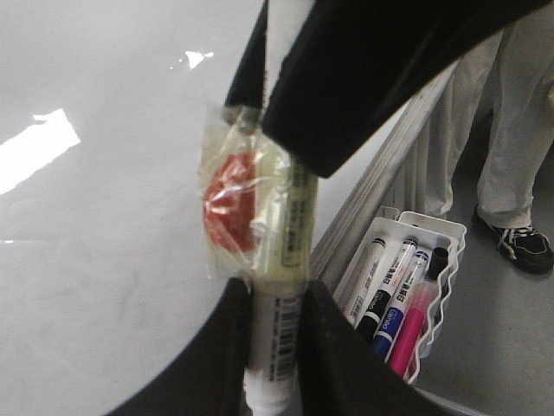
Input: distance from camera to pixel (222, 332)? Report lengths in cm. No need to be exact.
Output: 8 centimeters
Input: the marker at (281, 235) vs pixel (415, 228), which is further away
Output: pixel (415, 228)
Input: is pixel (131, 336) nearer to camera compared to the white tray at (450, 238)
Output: yes
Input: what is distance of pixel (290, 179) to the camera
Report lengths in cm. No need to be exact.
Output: 9 centimeters
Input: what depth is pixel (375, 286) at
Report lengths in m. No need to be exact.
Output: 0.42 meters
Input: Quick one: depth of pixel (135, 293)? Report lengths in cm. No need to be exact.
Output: 18 centimeters
